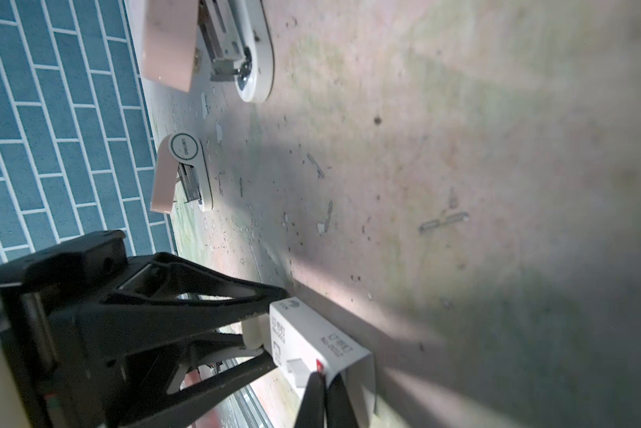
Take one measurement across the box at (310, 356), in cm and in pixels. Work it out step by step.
True size ≈ 5.3 cm
Opposite edges: (269, 326), (374, 403)
Apparent size = √((374 - 269)² + (403 - 326)²) = 130 px
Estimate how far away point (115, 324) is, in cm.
9.0
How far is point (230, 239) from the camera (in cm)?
22.1
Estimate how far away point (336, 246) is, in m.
0.098
